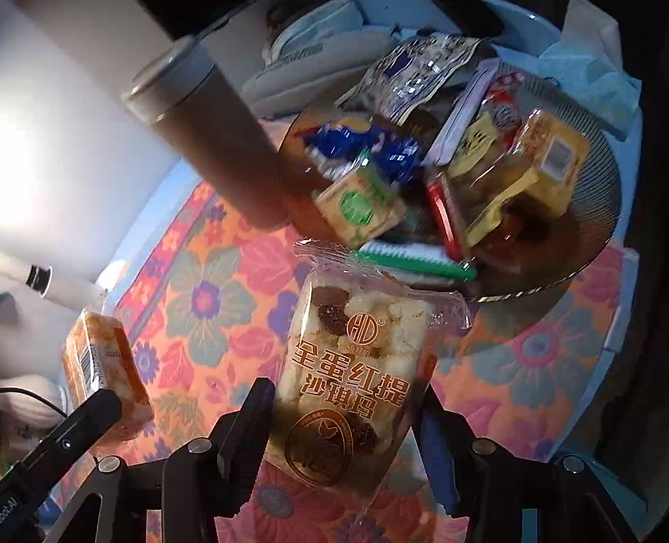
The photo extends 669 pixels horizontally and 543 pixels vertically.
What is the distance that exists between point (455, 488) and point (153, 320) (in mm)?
372

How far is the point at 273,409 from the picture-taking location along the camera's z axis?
101 millimetres

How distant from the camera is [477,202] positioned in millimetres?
184

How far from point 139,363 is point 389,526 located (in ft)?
1.059

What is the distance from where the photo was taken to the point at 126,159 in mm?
397

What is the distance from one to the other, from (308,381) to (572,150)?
240mm

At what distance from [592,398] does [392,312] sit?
8.28 inches

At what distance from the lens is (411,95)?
20.6 centimetres

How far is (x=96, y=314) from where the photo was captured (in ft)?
0.505

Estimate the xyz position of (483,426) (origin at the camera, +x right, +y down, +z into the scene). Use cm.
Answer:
(10.6, 10.7, 18.8)

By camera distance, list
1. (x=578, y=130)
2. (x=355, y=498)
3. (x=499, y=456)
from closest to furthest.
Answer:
(x=499, y=456), (x=355, y=498), (x=578, y=130)

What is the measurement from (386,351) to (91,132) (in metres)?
0.492

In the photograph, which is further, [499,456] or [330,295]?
[330,295]

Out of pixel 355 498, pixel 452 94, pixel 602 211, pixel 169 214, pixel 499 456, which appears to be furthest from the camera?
pixel 169 214

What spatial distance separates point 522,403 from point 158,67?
1.104 ft

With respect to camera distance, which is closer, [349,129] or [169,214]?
[349,129]

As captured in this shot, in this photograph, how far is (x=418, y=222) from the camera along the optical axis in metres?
0.199

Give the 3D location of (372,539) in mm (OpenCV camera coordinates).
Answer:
(29, 201, 178)

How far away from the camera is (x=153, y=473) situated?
60 millimetres

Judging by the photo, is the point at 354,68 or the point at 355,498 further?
the point at 354,68

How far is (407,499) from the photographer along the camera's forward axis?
0.605 feet

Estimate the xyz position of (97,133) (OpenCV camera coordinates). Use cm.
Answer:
(-34.1, -21.1, 33.7)

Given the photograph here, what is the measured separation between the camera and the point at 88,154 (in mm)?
342
